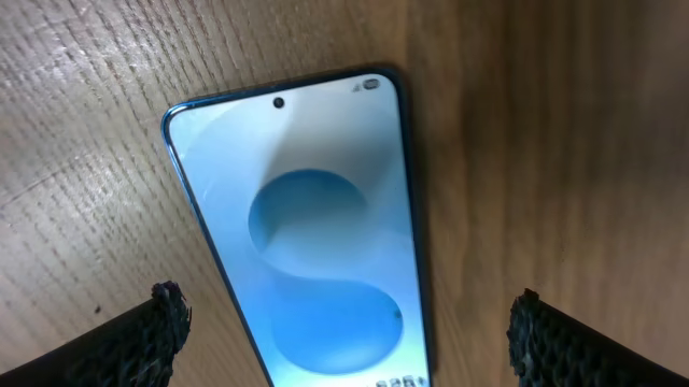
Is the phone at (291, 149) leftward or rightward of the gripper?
left

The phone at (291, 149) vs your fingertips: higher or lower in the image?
higher

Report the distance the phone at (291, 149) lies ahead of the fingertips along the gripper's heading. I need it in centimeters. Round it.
4

